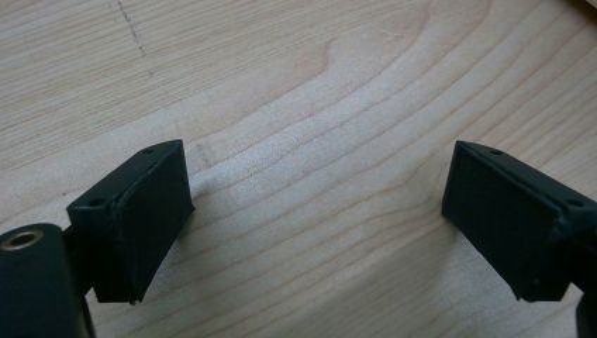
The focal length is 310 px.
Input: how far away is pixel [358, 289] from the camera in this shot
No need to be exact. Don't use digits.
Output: Ninety-five millimetres.
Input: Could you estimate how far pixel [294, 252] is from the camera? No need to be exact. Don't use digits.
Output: Ninety-nine millimetres.
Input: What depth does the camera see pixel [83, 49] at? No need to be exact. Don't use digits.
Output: One hundred twenty-six millimetres.
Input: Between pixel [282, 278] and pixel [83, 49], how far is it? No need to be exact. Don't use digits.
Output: One hundred twenty-two millimetres.
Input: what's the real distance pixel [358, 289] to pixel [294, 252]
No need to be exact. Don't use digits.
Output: Twenty-three millimetres.
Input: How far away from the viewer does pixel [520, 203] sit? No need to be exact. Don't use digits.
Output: Sixty-eight millimetres.
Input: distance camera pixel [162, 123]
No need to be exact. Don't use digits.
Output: One hundred fifteen millimetres.
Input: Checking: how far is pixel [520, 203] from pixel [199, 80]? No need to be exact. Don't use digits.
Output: One hundred thirteen millimetres.
